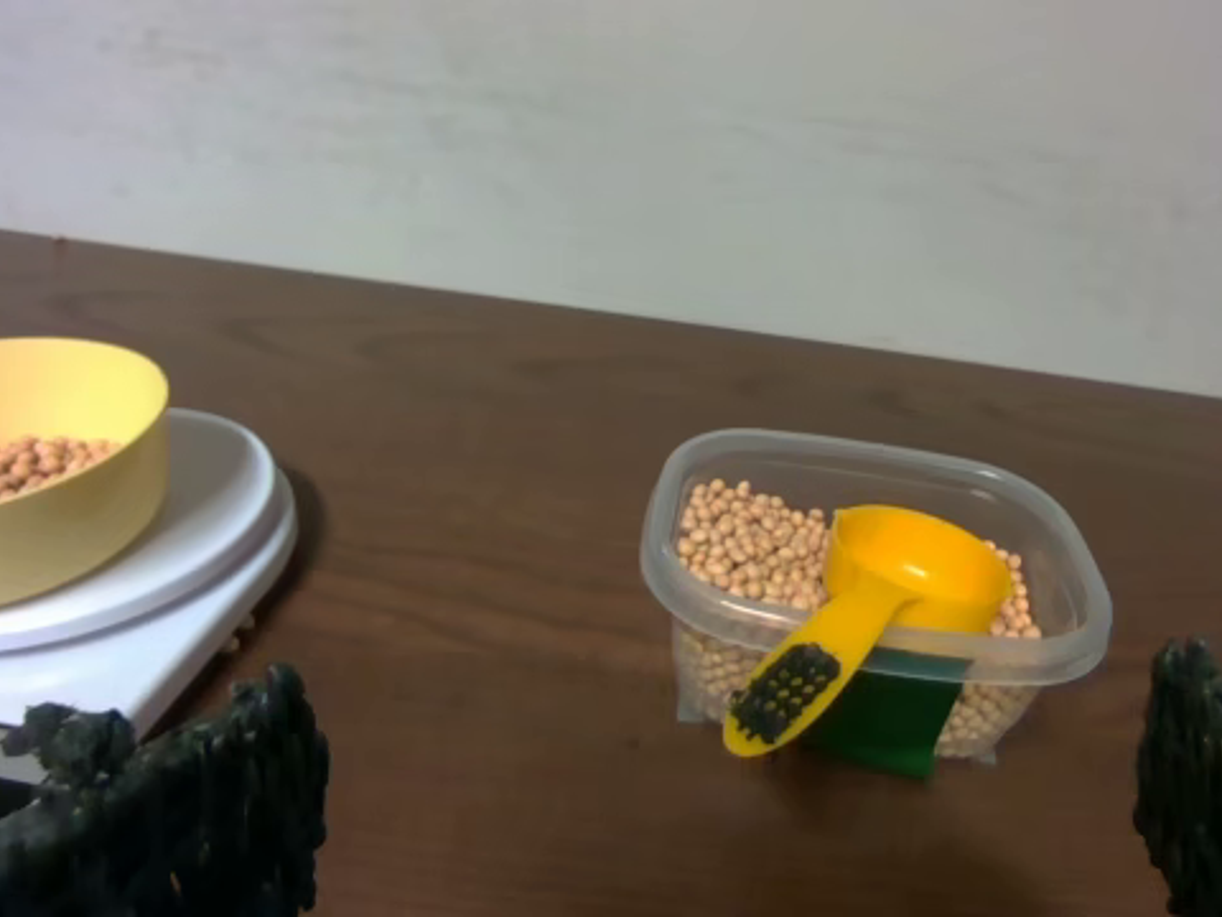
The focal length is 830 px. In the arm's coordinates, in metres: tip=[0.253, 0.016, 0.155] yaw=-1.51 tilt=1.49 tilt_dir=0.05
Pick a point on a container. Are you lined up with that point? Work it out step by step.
Container: pixel (826, 472)
Going straight down, the gripper lands: below the image
Error right in the image ≈ 0.056 m
Error up in the image ≈ 0.231 m
Image right, in the arm's axes = (cos(yaw), sin(yaw)) = (cos(-1.51), sin(-1.51)) = (0.061, -0.998)
Image up, in the arm's axes = (-sin(yaw), cos(yaw)) = (0.998, 0.061)
Move = error right × image right + error up × image up = 0.056 × (0.061, -0.998) + 0.231 × (0.998, 0.061) = (0.234, -0.042) m
Target = tip + move = (0.253, 0.016) + (0.234, -0.042) = (0.487, -0.026) m
Distance to move = √(0.234² + (-0.042)²) = 0.238 m
Lined up (within 0.02 m)? 0.238 ≥ 0.02, so no
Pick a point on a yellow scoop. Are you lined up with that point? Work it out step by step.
Yellow scoop: pixel (938, 597)
Going straight down, the gripper lands: below the image
Error right in the image ≈ 0.081 m
Error up in the image ≈ 0.142 m
Image right, in the arm's axes = (cos(yaw), sin(yaw)) = (cos(-1.51), sin(-1.51)) = (0.061, -0.998)
Image up, in the arm's axes = (-sin(yaw), cos(yaw)) = (0.998, 0.061)
Move = error right × image right + error up × image up = 0.081 × (0.061, -0.998) + 0.142 × (0.998, 0.061) = (0.147, -0.072) m
Target = tip + move = (0.253, 0.016) + (0.147, -0.072) = (0.400, -0.056) m
Distance to move = √(0.147² + (-0.072)²) = 0.164 m
Lined up (within 0.02 m)? 0.164 ≥ 0.02, so no
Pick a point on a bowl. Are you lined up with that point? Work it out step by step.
Bowl: pixel (11, 390)
Going straight down, the gripper lands: below the image
Error right in the image ≈ -0.265 m
Error up in the image ≈ 0.221 m
Image right, in the arm's axes = (cos(yaw), sin(yaw)) = (cos(-1.51), sin(-1.51)) = (0.061, -0.998)
Image up, in the arm's axes = (-sin(yaw), cos(yaw)) = (0.998, 0.061)
Move = error right × image right + error up × image up = -0.265 × (0.061, -0.998) + 0.221 × (0.998, 0.061) = (0.204, 0.278) m
Target = tip + move = (0.253, 0.016) + (0.204, 0.278) = (0.457, 0.294) m
Distance to move = √(0.204² + 0.278²) = 0.345 m
Lined up (within 0.02 m)? 0.345 ≥ 0.02, so no
